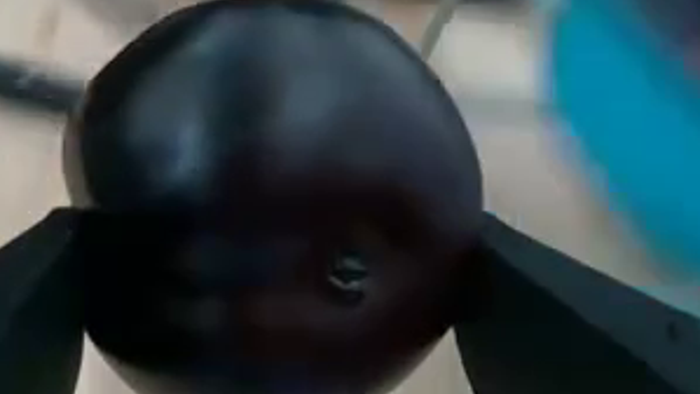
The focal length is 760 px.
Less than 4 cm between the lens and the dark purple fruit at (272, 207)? no
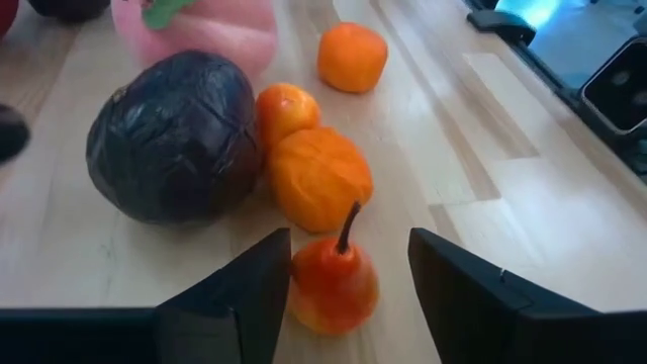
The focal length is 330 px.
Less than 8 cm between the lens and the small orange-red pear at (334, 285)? no
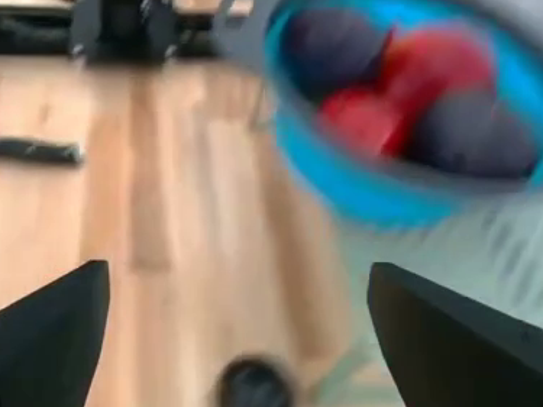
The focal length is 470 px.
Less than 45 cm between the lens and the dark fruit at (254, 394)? yes
